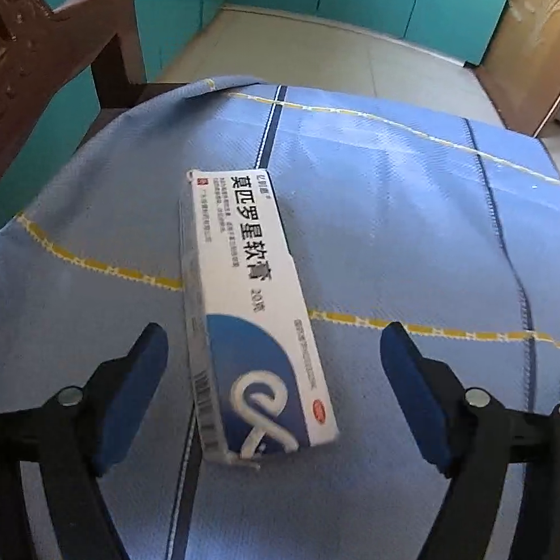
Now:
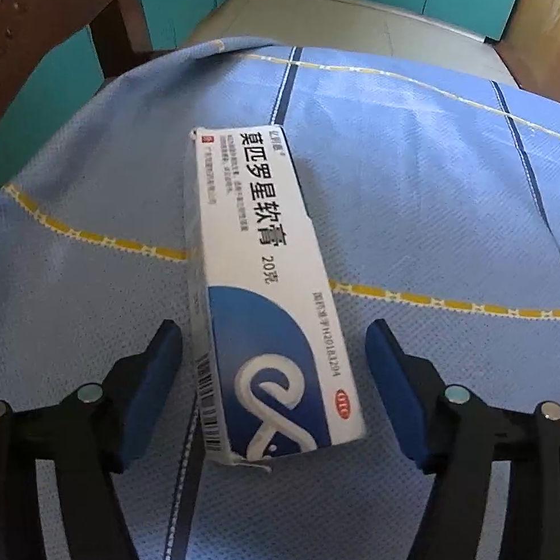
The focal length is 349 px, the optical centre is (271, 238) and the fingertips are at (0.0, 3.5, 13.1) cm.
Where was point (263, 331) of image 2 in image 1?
[253, 351]
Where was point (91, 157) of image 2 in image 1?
[94, 189]
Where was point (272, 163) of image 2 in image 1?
[259, 205]
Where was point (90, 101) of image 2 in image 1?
[93, 136]
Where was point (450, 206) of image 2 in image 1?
[416, 240]
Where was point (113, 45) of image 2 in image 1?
[109, 75]
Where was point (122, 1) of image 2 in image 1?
[121, 37]
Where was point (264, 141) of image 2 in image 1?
[252, 185]
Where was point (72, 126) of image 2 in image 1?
[77, 160]
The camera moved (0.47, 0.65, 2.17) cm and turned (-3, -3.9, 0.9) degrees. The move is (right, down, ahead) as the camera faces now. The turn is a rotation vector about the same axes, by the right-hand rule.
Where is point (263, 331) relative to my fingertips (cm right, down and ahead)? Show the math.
Same point in image 1: (253, 351)
Lens distortion: small
Without the rotation = (253, 351) rotated by (3, 3.9, -0.9) degrees = (278, 331)
Disparity in x = 278 - 263 = 15 px
Pixels from centre = 278 - 271 = 7 px
Depth = (focal length * move right - pixels from centre * move ahead) / disparity = (349 * 0.47 - 7 * 2.17) / 15 = (164.03 - 15.19) / 15 = 148.84 / 15 = 9.9 cm
Right of the camera = (x - centre x) * depth / focal length = (263 - 271) * 9.9 / 349 = -0.2 cm
Down from the camera = (y - centre y) * depth / focal length = (331 - 238) * 9.9 / 349 = 2.6 cm
Offset = (right, down, depth) - fingertips = (-0.2, 2.6, 9.9) - (0.0, 3.5, 13.1) = (-0.2, -0.9, -3.2) cm
Would closing now pinch that exact spot? maybe
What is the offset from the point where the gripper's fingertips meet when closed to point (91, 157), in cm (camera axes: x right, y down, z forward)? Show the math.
Same point in image 1: (94, 189)
Lens distortion: significant, but it mostly cancels in the depth
Without the rotation = (94, 189) rotated by (3, 3.9, -0.9) degrees = (121, 175)
Disparity in x = 121 - 91 = 30 px
Pixels from centre = 121 - 271 = -150 px
Depth = (focal length * move right - pixels from centre * move ahead) / disparity = (349 * 0.47 - (-150) * 2.17) / 30 = (164.03 - (-325.5)) / 30 = 489.53 / 30 = 16.3 cm
Right of the camera ~ -9.5 cm
Down from the camera ~ -4.3 cm
Offset = (right, down, depth) - fingertips = (-9.5, -4.3, 16.3) - (0.0, 3.5, 13.1) = (-9.5, -7.8, 3.2) cm
Would closing now pinch that exact spot? no
